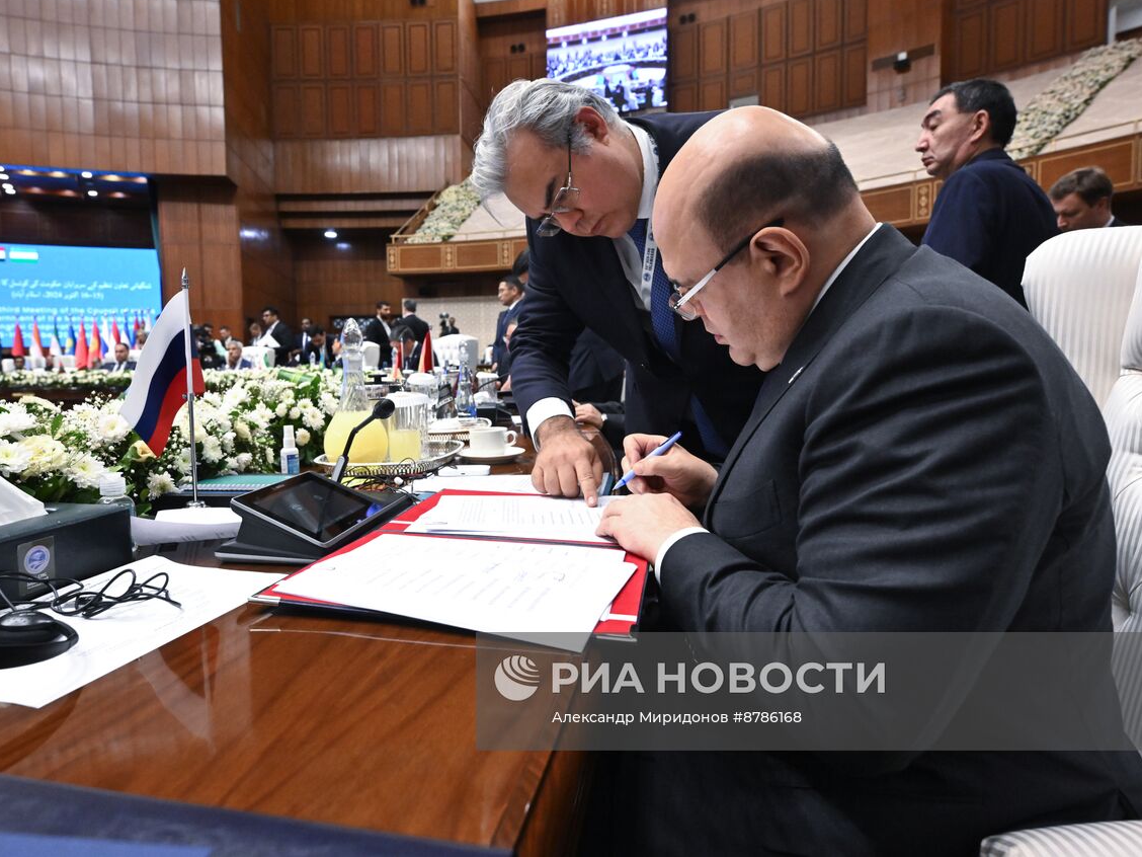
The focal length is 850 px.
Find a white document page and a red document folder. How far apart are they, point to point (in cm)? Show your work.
White document page: pixel (107, 633), depth ~ 61.8 cm
Red document folder: pixel (606, 626), depth ~ 56.5 cm
Difference in the image plane ~ 35.4 cm
Depth difference = 61.8 - 56.5 = 5.3 cm
Total distance = sqrt(difference in the image plane**2 + depth difference**2) = sqrt(35.4**2 + 5.3**2) = 35.8 cm
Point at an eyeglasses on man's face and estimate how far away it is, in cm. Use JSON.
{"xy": [698, 287], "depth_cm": 68.6}
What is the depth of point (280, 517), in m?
0.788
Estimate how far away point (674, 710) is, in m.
0.672
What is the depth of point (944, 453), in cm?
52.5
